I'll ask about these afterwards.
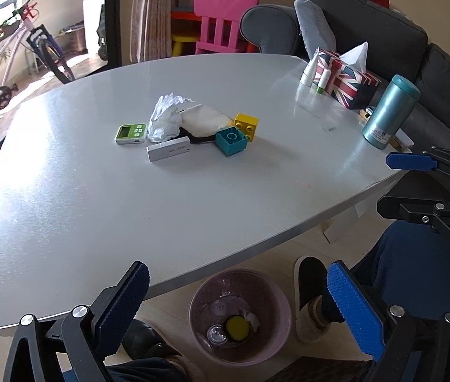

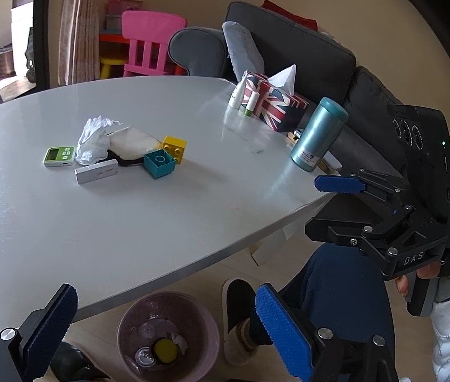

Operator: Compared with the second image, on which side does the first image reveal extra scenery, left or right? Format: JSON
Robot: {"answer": "left"}
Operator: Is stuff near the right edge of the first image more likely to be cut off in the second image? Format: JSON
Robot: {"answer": "no"}
